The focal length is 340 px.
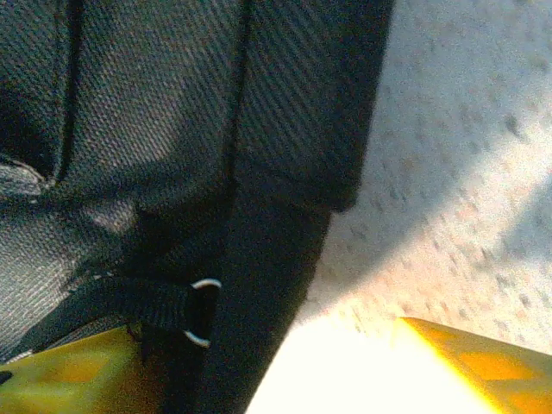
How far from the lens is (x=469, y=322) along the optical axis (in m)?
0.096

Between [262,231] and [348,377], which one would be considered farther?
[348,377]

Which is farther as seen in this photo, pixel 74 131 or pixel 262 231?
pixel 74 131

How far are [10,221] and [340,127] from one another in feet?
0.374

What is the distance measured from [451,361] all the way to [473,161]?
5.3 cm

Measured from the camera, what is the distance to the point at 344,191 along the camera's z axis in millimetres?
74

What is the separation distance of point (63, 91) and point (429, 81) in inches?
4.36

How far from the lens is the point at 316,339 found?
0.366ft

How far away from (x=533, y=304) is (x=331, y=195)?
66 millimetres

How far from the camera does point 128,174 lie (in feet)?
0.349

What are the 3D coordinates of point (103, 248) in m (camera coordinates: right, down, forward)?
(-0.056, 0.012, 0.109)

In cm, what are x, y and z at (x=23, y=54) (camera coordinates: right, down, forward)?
(-8.1, -5.0, 10.7)

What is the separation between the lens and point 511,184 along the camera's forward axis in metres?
0.088

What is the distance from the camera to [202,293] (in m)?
0.095

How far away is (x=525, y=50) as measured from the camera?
8.3 cm

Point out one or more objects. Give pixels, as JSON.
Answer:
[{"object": "small metal ring", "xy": [203, 310]}]

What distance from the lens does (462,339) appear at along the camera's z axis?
0.246 feet
